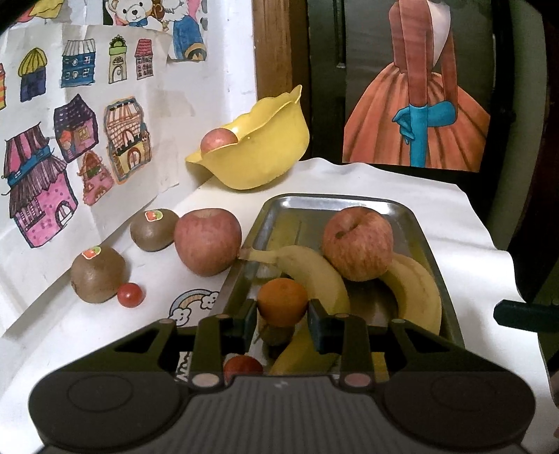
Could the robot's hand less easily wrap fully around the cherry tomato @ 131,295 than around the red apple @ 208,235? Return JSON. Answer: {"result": "no"}
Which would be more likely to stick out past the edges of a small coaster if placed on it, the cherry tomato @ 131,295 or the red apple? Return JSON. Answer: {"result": "the red apple"}
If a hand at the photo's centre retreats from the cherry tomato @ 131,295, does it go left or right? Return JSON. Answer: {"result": "right"}
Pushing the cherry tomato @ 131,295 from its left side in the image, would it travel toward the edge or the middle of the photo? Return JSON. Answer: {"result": "the middle"}
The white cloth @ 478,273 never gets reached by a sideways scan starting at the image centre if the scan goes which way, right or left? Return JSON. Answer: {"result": "left"}
